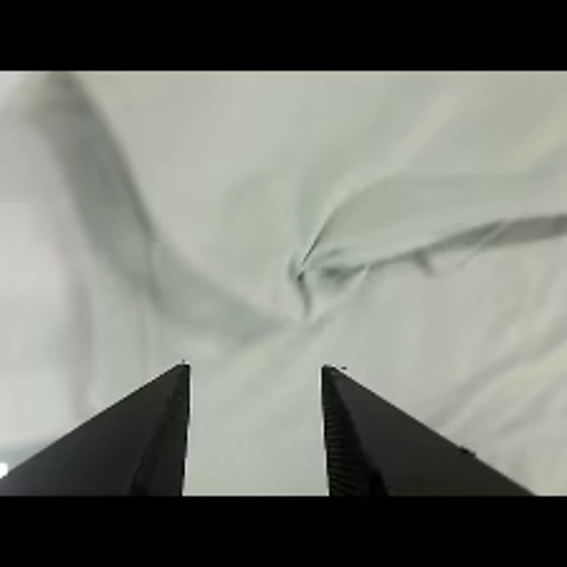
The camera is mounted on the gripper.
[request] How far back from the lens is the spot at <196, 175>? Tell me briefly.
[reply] The depth of the spot at <196, 175> is 24.3 centimeters.
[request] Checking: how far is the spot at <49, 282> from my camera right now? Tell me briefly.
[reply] The distance from the camera to the spot at <49, 282> is 24.8 centimeters.
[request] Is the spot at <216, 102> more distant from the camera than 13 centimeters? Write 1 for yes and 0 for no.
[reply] 1
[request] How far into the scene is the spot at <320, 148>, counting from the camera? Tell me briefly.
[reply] The range from the camera to the spot at <320, 148> is 25.1 centimeters.
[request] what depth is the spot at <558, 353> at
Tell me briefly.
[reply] From the lens, the spot at <558, 353> is about 34.1 centimeters away.
